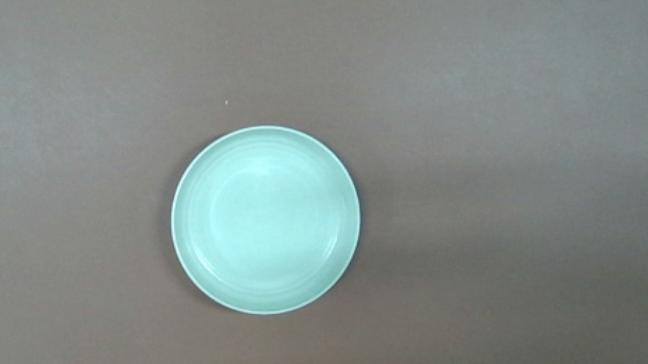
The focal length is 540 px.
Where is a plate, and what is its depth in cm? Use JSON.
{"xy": [265, 209], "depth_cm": 53.0}
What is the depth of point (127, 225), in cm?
53.4
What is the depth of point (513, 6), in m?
0.50
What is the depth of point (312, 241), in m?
0.53
